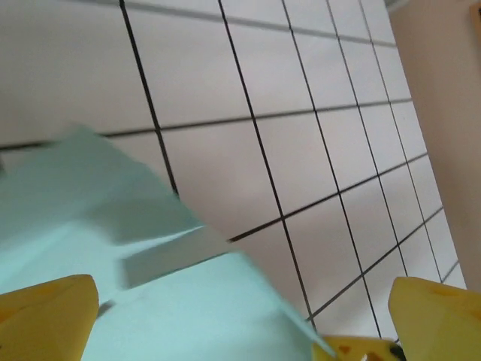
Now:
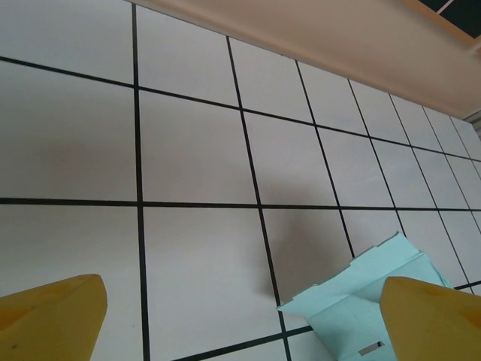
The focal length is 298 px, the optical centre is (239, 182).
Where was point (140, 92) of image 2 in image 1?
out of view
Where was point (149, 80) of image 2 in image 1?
out of view
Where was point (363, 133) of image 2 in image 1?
[214, 14]
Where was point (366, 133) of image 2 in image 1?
[219, 13]
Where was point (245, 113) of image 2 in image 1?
out of view
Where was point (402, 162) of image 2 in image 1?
[274, 52]
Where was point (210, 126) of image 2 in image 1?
out of view
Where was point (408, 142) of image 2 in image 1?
[287, 24]
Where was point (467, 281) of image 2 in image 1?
[337, 189]
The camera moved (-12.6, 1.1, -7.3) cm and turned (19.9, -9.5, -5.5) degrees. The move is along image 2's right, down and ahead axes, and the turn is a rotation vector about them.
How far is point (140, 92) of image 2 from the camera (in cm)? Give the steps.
Same point in image 1: out of view, so can't triangulate
Depth ≈ 24.1 cm
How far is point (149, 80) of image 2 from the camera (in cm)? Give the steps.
Same point in image 1: out of view, so can't triangulate
Depth ≈ 24.9 cm
